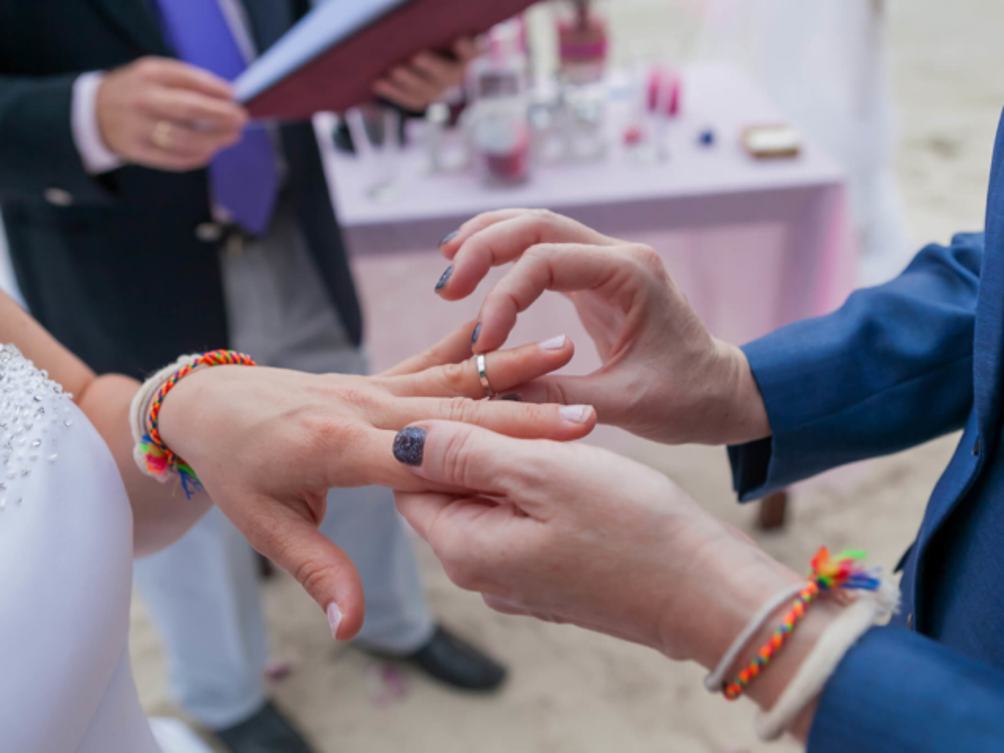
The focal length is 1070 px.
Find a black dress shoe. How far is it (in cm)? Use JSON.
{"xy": [457, 662], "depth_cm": 196.0}
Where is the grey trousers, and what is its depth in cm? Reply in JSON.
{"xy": [225, 562], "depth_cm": 171.1}
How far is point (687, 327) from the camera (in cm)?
114.0
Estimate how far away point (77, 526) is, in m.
0.977
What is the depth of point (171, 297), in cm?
162.7
